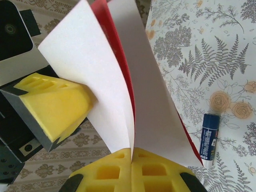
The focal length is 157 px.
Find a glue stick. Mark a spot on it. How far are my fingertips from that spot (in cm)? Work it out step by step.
Where the fingertips would meet: at (130, 155), depth ≈ 9.3 cm
Glue stick: at (209, 136), depth ≈ 27.8 cm
Ahead = object depth - fingertip depth = 27.8 - 9.3 = 18.5 cm
Right of the fingertips ≈ 14.2 cm
Down from the fingertips ≈ 3.7 cm
Distance = sqrt(ahead^2 + right^2 + down^2) = sqrt(18.5^2 + 14.2^2 + 3.7^2) = 23.6 cm
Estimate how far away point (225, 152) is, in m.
0.270
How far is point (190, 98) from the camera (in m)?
0.352
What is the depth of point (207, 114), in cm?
28.4
